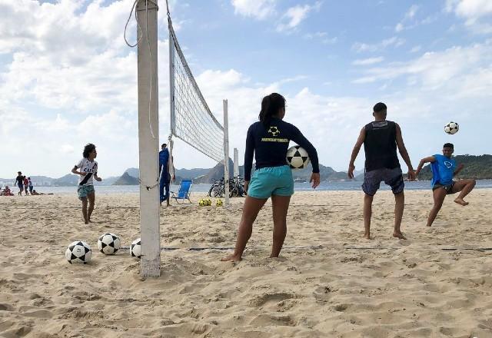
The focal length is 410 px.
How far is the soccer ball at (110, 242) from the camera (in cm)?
403.1
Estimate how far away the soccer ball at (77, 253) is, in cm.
359.6
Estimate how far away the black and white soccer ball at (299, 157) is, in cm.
357.2
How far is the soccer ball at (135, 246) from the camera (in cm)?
380.3
